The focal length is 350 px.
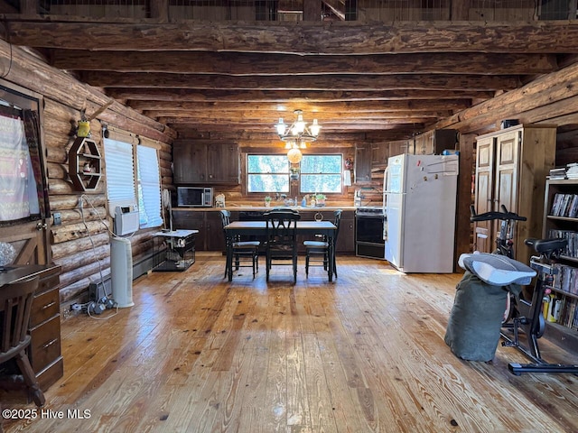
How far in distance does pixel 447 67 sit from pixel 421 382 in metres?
2.87

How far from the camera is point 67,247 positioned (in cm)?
350

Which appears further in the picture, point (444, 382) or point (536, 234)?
point (536, 234)

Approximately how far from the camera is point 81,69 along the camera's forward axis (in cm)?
345

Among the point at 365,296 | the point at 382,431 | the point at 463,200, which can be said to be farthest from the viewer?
the point at 463,200

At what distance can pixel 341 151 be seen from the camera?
288 inches

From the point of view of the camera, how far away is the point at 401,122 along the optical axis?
622 cm

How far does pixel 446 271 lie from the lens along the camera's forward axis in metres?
5.36

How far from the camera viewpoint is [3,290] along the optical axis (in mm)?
1730

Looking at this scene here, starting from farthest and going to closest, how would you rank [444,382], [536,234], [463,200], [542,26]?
[463,200]
[536,234]
[542,26]
[444,382]

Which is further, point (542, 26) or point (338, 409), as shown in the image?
point (542, 26)

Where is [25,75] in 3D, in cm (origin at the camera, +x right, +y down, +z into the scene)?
(-223, -120, 297)

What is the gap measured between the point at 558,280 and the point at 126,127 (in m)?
5.36

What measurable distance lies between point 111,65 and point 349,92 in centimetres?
271

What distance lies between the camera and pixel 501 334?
2.95 m

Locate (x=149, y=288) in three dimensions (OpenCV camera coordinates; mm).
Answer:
(-1796, 924, 4520)

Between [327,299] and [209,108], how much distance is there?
3224 mm

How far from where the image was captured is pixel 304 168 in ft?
24.3

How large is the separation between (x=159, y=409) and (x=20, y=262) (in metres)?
1.82

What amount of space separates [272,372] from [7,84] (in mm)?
2984

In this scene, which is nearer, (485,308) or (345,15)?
(485,308)

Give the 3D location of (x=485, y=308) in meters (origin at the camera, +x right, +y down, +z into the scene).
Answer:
(1.43, 0.67, 2.55)

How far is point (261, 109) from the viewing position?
525cm
